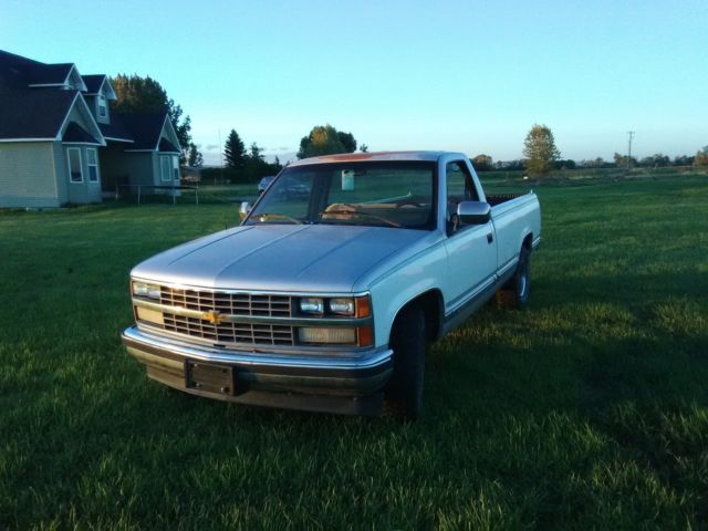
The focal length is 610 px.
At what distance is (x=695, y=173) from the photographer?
61.3 meters

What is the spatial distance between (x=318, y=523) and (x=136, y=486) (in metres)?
0.99

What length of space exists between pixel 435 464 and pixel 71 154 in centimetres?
2794

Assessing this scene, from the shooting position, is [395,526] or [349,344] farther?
[349,344]

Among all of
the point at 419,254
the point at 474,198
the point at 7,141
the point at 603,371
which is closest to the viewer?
the point at 419,254

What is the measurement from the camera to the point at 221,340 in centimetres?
355

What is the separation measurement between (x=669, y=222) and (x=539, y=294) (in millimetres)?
9909

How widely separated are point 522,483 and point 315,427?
4.32ft

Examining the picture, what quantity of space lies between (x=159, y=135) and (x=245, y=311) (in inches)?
1321

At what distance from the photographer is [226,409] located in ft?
13.4

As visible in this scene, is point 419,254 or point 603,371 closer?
point 419,254

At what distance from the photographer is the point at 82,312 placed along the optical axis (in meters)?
6.85

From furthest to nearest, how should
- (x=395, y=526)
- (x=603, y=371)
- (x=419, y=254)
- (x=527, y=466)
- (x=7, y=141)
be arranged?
(x=7, y=141), (x=603, y=371), (x=419, y=254), (x=527, y=466), (x=395, y=526)

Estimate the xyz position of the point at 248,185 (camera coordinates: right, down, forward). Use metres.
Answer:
(-10.52, -7.99, 60.72)

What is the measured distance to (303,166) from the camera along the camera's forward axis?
5359 mm

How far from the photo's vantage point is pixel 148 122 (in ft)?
116

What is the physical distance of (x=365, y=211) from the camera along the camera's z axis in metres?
4.66

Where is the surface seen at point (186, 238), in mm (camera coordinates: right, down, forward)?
(-3896, -630, 14172)

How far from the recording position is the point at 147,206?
28.2 m

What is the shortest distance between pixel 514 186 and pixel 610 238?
34511mm

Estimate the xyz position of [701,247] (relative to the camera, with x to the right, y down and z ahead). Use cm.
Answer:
(617, -32, 1082)

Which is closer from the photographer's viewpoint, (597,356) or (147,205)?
(597,356)

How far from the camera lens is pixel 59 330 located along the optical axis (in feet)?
20.0
